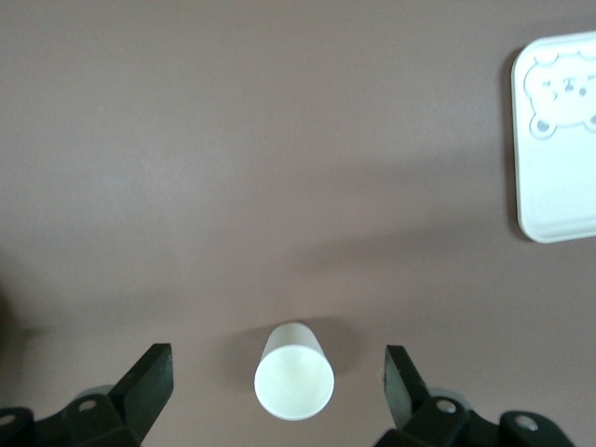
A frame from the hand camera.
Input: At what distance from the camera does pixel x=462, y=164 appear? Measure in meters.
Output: 0.407 m
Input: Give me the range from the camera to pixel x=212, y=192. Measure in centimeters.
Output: 39.8 cm
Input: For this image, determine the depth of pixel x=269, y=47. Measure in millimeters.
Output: 379 mm
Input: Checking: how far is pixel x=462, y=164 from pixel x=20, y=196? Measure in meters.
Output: 0.490 m
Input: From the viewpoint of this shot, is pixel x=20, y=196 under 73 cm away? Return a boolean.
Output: true
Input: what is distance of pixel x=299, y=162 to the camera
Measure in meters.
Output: 0.398 m
